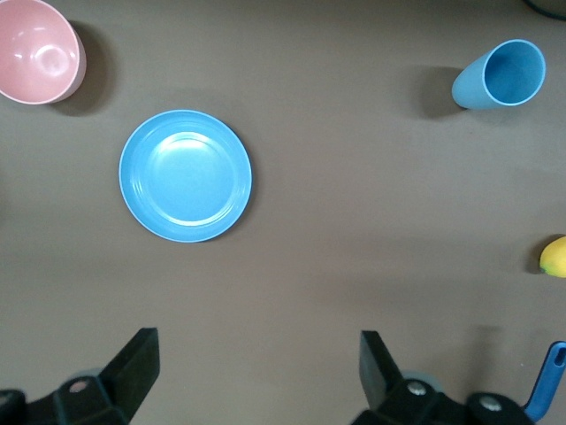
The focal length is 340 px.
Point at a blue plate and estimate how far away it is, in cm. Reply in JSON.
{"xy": [186, 168], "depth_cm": 52.9}
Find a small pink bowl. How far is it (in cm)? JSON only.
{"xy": [42, 50], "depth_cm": 49.3}
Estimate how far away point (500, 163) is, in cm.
53.6
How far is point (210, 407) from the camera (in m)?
0.60
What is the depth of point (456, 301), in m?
0.57
